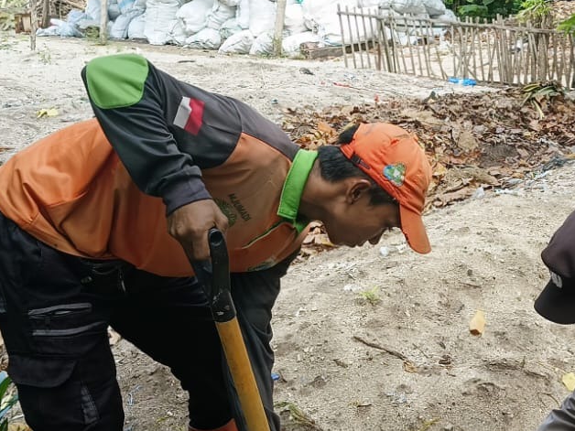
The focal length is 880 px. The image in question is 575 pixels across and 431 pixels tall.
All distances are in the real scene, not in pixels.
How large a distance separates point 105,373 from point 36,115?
6473 millimetres

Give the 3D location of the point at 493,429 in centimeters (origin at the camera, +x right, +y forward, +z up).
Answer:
(72, 315, -75)

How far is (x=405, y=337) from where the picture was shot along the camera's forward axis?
12.0 feet

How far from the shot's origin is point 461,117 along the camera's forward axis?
7571mm

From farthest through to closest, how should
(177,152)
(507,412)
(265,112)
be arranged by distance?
(265,112) → (507,412) → (177,152)

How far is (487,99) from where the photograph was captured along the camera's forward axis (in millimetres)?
8497

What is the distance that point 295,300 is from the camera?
4.10 m

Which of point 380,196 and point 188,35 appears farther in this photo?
point 188,35

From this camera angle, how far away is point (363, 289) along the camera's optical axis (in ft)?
13.2

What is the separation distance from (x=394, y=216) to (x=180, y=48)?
46.5 feet

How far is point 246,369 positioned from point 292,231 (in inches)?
13.9

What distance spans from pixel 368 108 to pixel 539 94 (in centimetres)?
167

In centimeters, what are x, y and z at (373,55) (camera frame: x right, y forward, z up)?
(123, 1257, 231)

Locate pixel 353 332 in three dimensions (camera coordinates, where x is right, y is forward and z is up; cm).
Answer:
(27, 368, -48)

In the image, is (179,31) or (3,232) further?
(179,31)

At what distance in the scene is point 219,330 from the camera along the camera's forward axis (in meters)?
2.03

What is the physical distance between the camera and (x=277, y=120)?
26.6 feet

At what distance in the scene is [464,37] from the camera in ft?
37.3

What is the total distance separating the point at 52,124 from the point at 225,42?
764cm

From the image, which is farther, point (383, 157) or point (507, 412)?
point (507, 412)

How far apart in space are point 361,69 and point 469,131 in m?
5.36

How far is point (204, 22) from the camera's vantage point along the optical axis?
640 inches

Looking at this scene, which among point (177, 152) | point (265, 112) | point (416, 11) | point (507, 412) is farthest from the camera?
point (416, 11)
